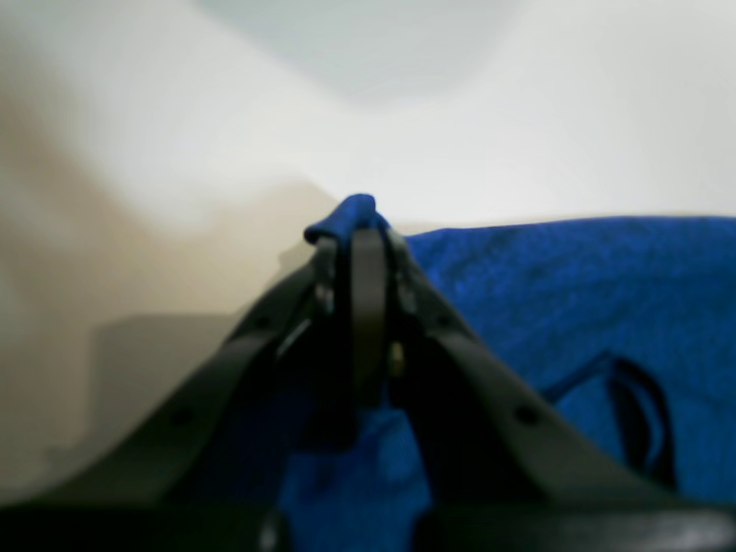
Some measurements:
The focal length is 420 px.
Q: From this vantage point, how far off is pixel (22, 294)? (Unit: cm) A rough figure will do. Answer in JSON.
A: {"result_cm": 13}
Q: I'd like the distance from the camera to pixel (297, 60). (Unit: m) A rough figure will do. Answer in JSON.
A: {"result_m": 0.14}
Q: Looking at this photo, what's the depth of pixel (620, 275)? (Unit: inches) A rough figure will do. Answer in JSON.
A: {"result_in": 5}
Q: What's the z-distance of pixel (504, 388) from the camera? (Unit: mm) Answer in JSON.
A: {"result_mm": 67}
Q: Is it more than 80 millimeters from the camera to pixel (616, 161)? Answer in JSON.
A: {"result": true}
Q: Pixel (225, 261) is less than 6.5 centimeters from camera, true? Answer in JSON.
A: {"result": false}
